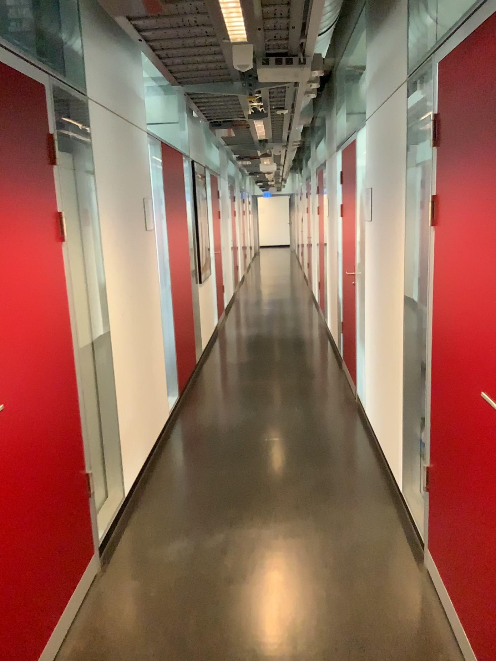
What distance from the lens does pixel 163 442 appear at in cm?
410

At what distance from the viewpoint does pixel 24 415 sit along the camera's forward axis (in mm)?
1944

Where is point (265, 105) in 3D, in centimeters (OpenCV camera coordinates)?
(13, -171, 435)

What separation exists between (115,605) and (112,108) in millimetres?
2486

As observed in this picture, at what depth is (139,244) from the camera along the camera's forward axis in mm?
3711

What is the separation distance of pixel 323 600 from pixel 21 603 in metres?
1.19

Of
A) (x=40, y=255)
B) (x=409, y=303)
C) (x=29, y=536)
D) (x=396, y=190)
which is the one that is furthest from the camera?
(x=396, y=190)

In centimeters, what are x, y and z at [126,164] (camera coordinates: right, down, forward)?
(-73, -99, 342)

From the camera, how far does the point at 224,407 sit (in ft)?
15.9

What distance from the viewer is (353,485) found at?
335cm

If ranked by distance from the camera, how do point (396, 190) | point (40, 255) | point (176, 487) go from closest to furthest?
point (40, 255) < point (396, 190) < point (176, 487)

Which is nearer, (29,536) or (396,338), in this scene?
(29,536)

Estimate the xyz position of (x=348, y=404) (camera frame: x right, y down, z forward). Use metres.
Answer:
(0.82, 0.61, 4.68)

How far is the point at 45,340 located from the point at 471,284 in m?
1.51

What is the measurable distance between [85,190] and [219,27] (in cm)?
98

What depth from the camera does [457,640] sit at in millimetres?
2101

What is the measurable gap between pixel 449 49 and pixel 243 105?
2.63m

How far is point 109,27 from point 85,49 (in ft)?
1.51

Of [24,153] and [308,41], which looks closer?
[24,153]

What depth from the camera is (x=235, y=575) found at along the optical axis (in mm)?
2557

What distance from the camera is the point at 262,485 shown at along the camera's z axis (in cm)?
340

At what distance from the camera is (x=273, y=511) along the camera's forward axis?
3.09 m

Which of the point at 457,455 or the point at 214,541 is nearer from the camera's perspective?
the point at 457,455
